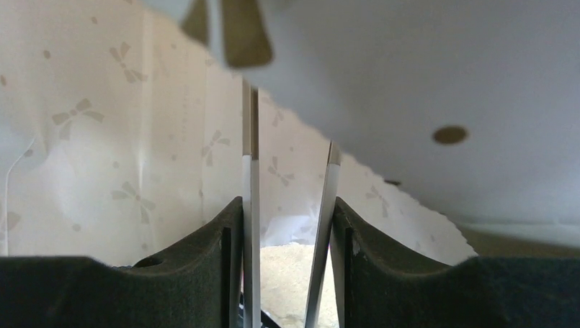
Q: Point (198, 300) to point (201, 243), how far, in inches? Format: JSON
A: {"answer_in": 0.7}
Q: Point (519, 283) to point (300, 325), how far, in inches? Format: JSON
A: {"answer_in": 10.0}
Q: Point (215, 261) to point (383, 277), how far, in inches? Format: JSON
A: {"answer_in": 1.9}
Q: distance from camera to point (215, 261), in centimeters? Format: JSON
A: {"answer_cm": 8.8}
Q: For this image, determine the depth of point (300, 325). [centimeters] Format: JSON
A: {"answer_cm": 25.5}
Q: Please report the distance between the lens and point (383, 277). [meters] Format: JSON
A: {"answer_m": 0.066}
